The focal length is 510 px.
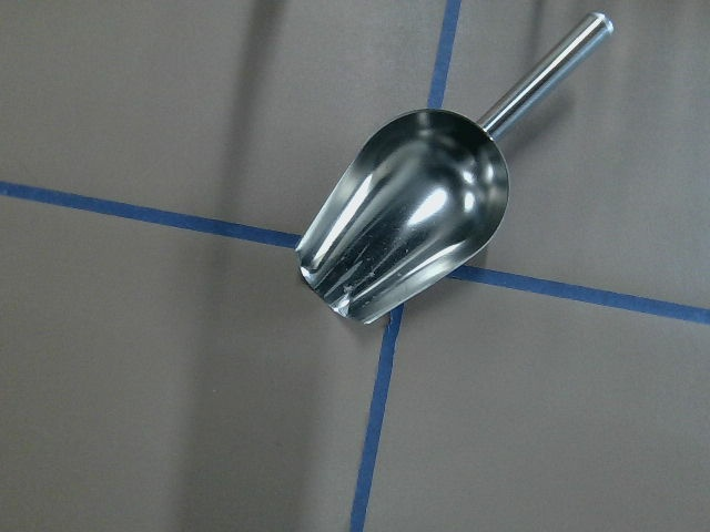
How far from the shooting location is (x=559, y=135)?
13.80 inches

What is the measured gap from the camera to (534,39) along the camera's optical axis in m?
0.354

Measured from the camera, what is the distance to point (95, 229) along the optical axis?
0.361m

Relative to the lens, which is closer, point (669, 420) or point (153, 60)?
point (669, 420)

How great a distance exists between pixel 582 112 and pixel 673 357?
0.578ft

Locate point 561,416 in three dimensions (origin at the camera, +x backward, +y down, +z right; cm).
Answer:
(-34.3, 10.2, 13.7)

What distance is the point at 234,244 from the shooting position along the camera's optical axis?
357 mm

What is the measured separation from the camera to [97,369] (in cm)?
35.6

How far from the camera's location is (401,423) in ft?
1.138

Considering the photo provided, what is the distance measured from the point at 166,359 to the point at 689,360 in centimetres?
35.4

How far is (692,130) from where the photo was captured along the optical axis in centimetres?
34.7

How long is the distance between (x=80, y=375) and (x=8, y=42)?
9.67 inches

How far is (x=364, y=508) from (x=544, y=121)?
11.42 inches

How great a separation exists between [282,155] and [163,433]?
20.9 centimetres

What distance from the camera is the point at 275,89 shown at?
0.360 m

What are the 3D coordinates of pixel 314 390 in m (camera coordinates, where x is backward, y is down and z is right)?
(-0.350, 0.086, -0.029)

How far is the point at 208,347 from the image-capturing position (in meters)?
0.354

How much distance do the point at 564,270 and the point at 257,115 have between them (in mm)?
236

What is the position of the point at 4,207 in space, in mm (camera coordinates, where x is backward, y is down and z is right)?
(-364, -40, -250)
